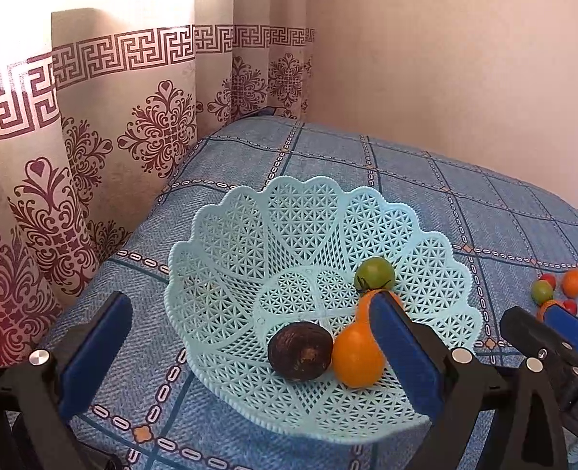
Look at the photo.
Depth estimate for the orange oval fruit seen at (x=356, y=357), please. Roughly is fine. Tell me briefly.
Around 17 centimetres.
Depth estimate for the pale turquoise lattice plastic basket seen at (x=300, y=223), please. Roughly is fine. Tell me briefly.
Around 27 centimetres.
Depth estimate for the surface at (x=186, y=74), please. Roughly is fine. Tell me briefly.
Around 32 centimetres.
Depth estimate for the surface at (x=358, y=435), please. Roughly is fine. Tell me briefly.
Around 11 centimetres.
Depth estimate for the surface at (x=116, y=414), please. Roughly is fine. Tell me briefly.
Around 14 centimetres.
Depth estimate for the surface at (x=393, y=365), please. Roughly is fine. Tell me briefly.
Around 9 centimetres.
